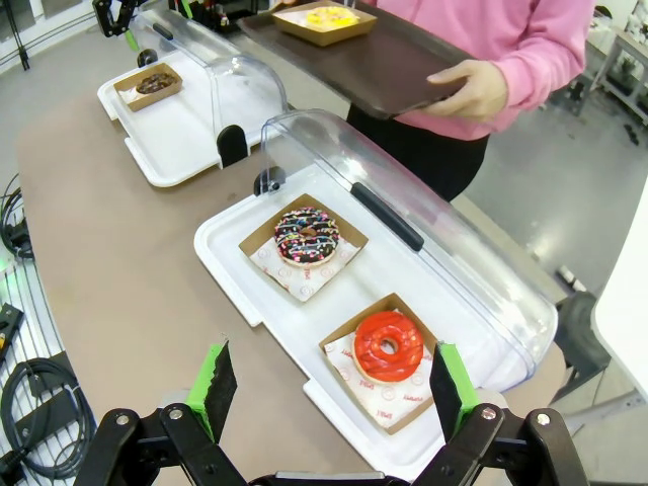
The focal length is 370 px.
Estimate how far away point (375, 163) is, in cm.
41.0
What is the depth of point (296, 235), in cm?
51.9
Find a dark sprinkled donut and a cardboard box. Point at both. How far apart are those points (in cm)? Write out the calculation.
Dark sprinkled donut: pixel (307, 233), depth ≈ 52.2 cm
Cardboard box: pixel (362, 25), depth ≈ 51.9 cm
Offset in the image plane ≈ 35.4 cm
Depth offset = 52.2 - 51.9 = 0.3 cm
Total distance = sqrt(offset in the image plane^2 + depth offset^2) = sqrt(35.4^2 + 0.3^2) = 35.4 cm
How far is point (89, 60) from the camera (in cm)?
211.1
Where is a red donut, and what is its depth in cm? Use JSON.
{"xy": [388, 328], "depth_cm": 45.1}
